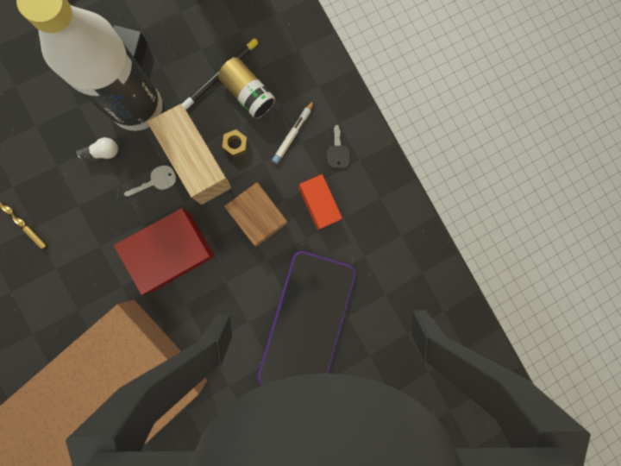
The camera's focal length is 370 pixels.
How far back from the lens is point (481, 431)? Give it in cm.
About 43.4 centimetres
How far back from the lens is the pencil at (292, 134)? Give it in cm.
About 43.4 centimetres
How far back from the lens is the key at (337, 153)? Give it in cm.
About 44.0 centimetres
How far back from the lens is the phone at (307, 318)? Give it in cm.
About 41.8 centimetres
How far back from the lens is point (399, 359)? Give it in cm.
About 43.2 centimetres
